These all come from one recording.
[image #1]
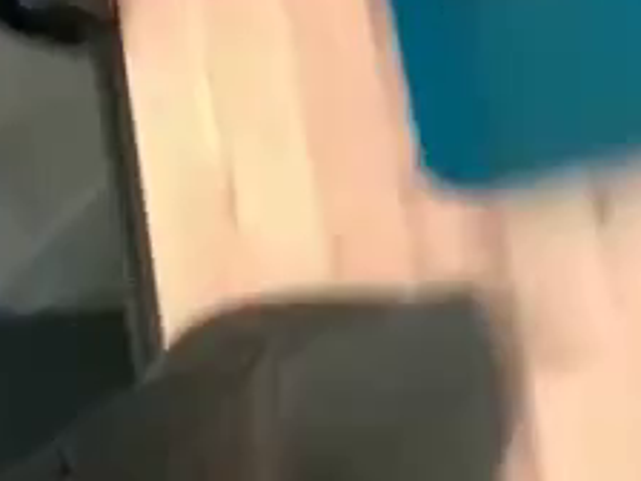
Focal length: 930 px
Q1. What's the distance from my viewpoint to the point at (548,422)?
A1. Close to 44.0 centimetres.

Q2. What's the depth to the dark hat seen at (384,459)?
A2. The dark hat seen at (384,459) sits about 45.6 centimetres away.

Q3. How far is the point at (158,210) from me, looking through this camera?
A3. About 53.0 centimetres from the camera.

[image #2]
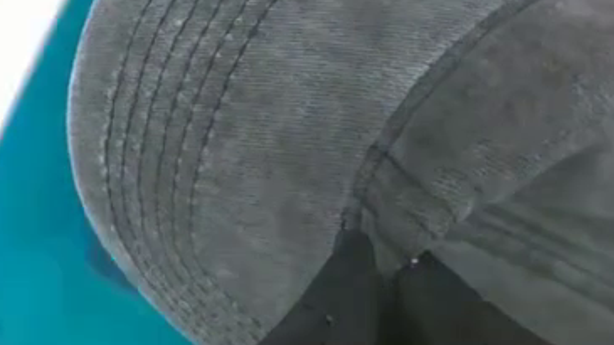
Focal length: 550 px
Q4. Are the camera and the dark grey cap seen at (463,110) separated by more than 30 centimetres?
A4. No

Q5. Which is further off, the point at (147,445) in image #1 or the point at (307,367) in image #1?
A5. The point at (307,367) in image #1 is further.

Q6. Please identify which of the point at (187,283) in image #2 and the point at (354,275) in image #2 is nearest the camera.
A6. The point at (354,275) in image #2, by the look of it.

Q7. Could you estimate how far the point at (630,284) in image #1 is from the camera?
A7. I'd estimate 42.3 centimetres.

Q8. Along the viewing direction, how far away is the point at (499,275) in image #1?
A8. 45.0 centimetres or so.

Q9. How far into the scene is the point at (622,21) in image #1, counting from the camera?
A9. About 42.6 centimetres.

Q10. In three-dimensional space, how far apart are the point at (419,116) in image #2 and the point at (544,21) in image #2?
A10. Around 3.3 centimetres, point to point.

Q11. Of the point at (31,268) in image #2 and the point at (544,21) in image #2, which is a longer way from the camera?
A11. That would be the point at (31,268) in image #2.

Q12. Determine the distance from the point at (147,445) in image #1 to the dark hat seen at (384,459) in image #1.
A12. They're about 39.3 centimetres apart.

